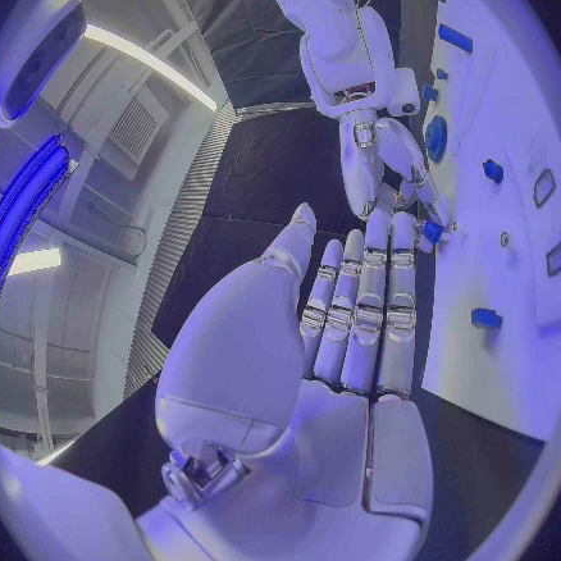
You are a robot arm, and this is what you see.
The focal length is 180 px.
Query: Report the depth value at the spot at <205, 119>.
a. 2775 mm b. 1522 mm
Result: b
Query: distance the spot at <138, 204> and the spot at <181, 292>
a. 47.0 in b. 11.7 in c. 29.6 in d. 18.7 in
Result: a
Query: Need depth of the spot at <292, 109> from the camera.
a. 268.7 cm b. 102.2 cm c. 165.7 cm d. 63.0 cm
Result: b
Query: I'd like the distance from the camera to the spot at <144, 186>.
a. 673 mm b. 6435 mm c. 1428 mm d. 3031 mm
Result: c
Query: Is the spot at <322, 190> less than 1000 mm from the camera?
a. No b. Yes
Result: b
